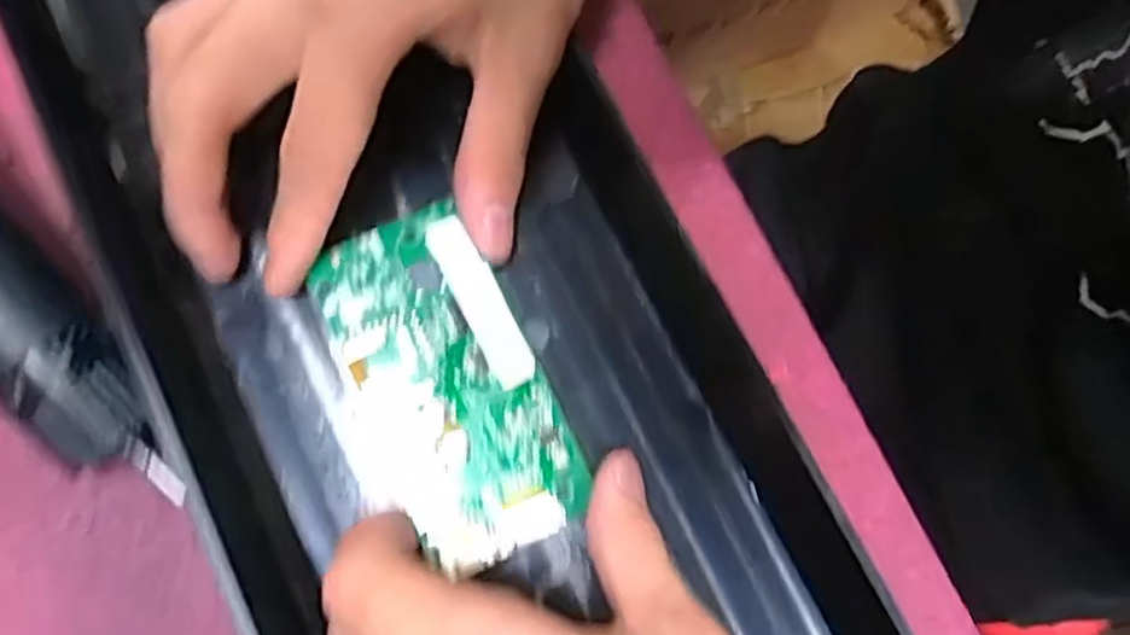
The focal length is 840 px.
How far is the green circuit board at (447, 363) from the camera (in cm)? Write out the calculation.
Endpoints: (351, 236), (512, 554)
Real size ≈ 9.7 cm
Size in pixels = sqrt((512 - 351)^2 + (554 - 236)^2) = 356 px
Depth = focal length * real size / size in pixels = 840 * 9.7 / 356 = 22.9 cm
